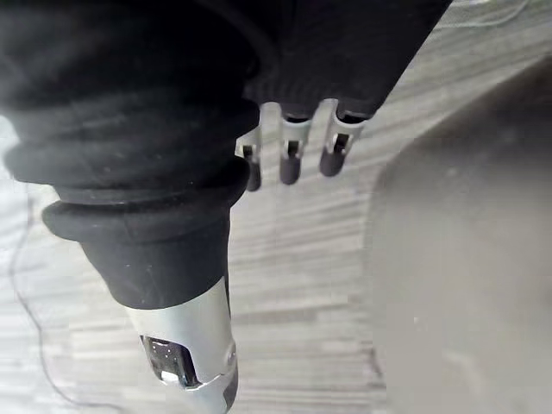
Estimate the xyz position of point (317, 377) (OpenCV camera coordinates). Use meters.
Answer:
(0.109, 0.367, 0.595)

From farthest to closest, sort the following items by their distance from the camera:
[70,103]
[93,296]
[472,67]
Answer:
[93,296]
[472,67]
[70,103]

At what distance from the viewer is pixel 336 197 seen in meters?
0.61

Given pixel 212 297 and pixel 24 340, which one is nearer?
pixel 212 297

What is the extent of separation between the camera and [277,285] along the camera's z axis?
0.65m

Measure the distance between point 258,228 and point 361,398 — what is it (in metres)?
0.44

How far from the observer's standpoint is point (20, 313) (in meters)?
1.04

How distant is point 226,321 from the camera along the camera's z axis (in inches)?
2.92

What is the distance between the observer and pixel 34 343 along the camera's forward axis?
38.94 inches

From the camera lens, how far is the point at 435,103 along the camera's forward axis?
55.9 cm

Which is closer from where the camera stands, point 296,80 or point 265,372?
point 296,80

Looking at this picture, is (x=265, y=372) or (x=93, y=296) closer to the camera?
(x=265, y=372)

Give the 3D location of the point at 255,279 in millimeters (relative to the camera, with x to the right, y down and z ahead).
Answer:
(-35, 165, 671)

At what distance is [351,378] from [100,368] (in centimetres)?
79.3

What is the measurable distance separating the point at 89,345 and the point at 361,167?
3.346ft

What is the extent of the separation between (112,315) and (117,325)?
0.04 meters

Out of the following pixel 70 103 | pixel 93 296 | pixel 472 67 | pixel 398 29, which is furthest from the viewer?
pixel 93 296

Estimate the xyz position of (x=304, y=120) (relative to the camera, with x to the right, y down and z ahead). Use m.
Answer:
(0.016, -0.043, 0.118)

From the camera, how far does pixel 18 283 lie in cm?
105.9

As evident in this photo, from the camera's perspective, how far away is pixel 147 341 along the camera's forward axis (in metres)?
0.07

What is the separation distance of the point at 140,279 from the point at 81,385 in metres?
1.16

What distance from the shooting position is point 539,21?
19.84 inches
